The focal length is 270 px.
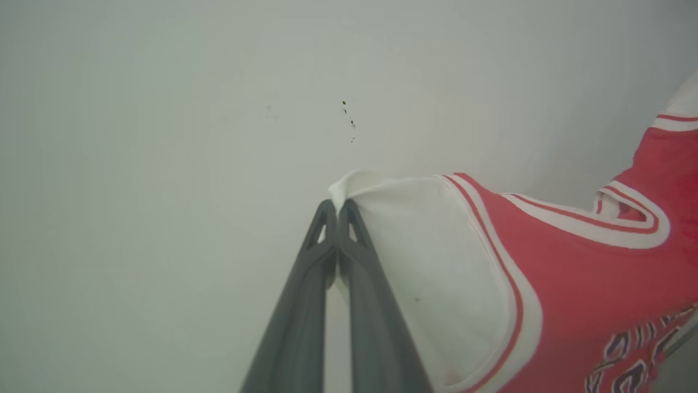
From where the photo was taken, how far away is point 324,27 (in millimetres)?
317

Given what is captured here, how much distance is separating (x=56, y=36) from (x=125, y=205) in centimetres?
18.9

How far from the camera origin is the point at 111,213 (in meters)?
0.296

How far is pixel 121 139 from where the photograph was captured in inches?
11.33

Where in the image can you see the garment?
[572,273]

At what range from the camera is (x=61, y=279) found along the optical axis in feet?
0.961

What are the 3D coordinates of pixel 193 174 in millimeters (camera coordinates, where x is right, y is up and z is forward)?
(-182, 18, 317)

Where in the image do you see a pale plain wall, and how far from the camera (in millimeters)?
(218,109), 316 millimeters

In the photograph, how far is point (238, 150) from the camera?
0.329 meters

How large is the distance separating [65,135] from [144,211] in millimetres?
114

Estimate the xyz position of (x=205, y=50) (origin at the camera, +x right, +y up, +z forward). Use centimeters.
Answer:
(-16.0, 15.9, 30.0)

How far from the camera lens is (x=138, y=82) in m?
0.284

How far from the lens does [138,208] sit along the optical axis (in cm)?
30.3

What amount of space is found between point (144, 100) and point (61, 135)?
0.094 meters

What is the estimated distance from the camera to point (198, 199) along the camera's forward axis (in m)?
0.321
